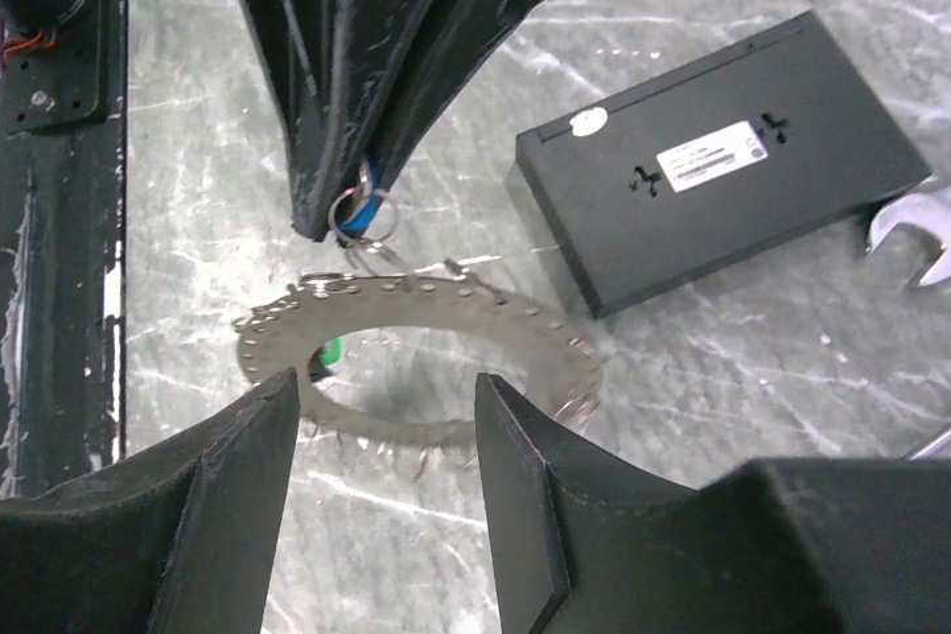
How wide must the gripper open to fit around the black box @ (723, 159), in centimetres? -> A grasp on the black box @ (723, 159) requires a jaw opening of about 10.1 cm.
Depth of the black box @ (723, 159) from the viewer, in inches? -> The distance between the lens and the black box @ (723, 159) is 10.7 in.
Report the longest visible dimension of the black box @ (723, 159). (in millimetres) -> The overall length of the black box @ (723, 159) works out to 159 mm.
